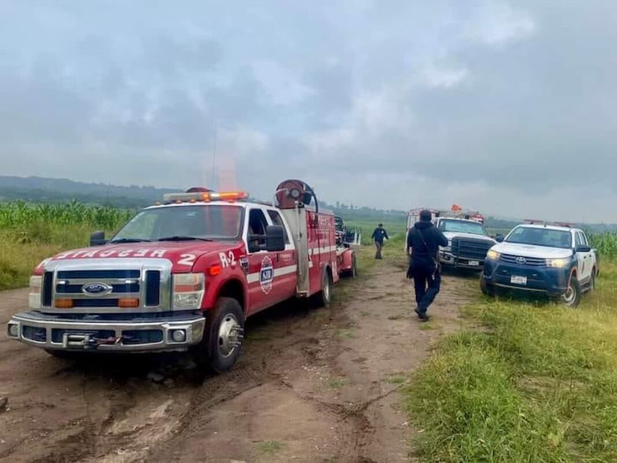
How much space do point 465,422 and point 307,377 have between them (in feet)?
7.15

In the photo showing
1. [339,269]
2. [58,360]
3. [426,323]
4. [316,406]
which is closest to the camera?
[316,406]

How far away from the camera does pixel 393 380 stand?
593 centimetres

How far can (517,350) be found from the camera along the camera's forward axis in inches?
273

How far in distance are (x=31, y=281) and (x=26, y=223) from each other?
56.9 ft

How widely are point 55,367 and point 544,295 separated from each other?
31.5 ft

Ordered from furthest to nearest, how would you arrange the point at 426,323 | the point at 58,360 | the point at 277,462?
the point at 426,323, the point at 58,360, the point at 277,462

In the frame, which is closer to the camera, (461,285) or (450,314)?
(450,314)

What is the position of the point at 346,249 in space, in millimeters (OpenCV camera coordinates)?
(1058, 501, 15812)

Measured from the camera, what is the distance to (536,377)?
6027mm

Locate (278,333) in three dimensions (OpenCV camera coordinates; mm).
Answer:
(-458, 1543, 8531)

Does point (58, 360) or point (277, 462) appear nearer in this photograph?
point (277, 462)

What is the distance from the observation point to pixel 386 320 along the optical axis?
30.2ft

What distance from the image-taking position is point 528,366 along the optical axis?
633cm

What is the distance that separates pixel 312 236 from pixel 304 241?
1.35 ft

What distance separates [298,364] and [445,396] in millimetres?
2214

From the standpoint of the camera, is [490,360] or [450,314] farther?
[450,314]

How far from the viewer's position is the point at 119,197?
105 feet

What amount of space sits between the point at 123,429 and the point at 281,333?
3.91m

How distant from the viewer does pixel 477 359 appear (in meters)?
5.87

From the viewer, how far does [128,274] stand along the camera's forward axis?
557cm

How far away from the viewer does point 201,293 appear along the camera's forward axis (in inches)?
227

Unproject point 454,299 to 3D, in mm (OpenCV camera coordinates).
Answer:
(3086, 1436, 11914)
